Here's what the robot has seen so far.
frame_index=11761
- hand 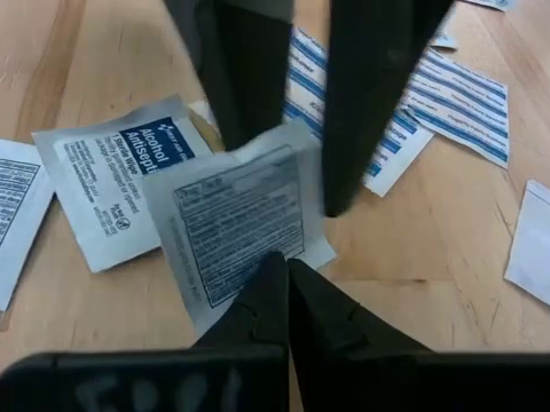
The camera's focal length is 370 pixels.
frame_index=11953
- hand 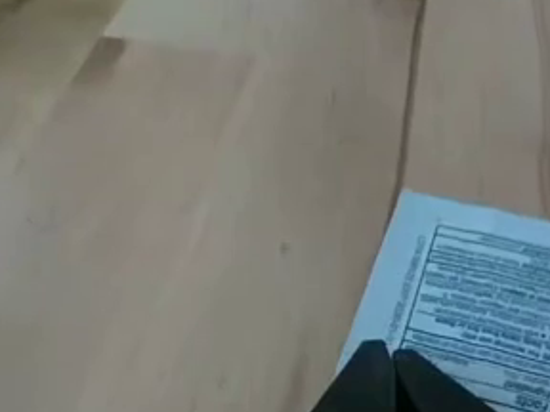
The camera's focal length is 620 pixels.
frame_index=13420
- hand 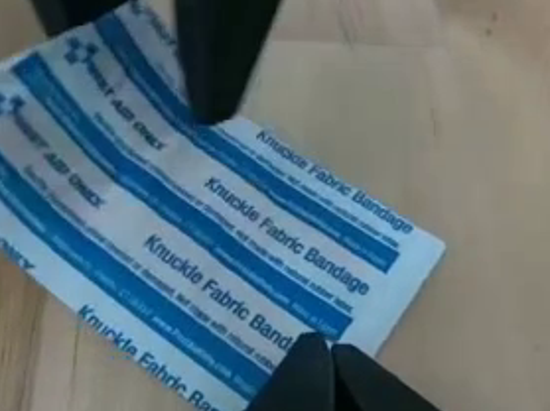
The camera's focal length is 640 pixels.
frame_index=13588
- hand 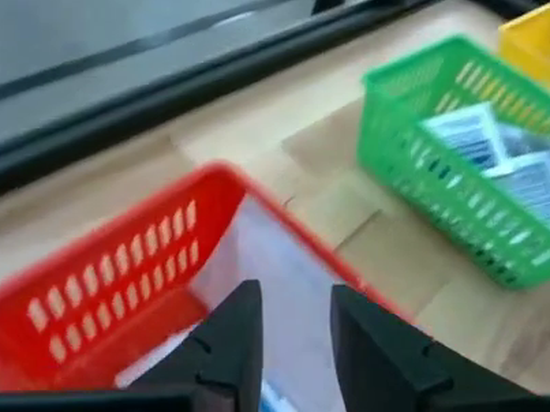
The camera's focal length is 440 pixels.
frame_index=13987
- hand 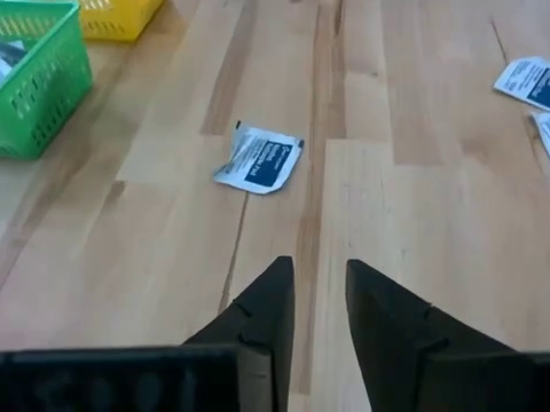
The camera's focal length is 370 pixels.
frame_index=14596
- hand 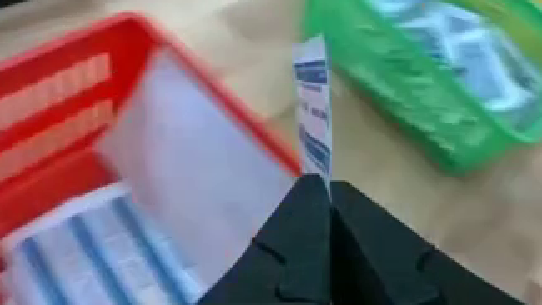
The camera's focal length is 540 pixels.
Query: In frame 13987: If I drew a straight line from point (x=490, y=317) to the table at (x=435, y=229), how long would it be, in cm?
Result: About 5.2 cm
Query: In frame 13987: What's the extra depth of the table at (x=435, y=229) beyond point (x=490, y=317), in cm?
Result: About 3.0 cm
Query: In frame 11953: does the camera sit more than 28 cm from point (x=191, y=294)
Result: No
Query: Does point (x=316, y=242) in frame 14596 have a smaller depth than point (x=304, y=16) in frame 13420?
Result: Yes
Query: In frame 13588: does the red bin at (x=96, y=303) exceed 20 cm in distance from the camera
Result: No
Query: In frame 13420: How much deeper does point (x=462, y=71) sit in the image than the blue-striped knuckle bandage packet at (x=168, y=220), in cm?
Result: About 3.1 cm
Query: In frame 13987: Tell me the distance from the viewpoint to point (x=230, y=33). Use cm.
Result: About 33.0 cm
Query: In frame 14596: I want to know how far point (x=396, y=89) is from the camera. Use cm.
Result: About 27.7 cm
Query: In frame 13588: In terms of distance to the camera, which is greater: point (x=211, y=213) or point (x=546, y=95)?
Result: Point (x=546, y=95)
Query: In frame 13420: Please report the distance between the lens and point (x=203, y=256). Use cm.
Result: About 12.2 cm
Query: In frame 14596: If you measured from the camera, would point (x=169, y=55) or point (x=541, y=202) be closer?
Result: Point (x=169, y=55)
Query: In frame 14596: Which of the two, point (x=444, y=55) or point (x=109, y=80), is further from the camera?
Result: Point (x=444, y=55)
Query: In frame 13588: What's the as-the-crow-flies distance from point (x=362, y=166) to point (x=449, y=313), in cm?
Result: About 10.6 cm
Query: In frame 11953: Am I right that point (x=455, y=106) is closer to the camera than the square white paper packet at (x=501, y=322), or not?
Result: No
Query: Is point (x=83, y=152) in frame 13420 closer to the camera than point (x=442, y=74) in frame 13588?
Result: Yes
